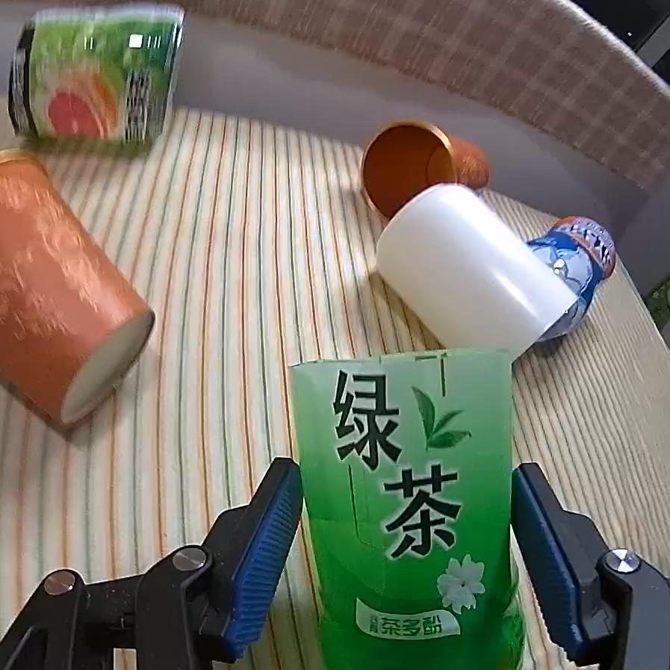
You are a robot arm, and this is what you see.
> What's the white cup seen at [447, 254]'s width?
66 millimetres
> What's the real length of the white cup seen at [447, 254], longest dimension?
93 millimetres
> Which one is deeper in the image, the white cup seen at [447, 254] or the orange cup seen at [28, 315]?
the white cup
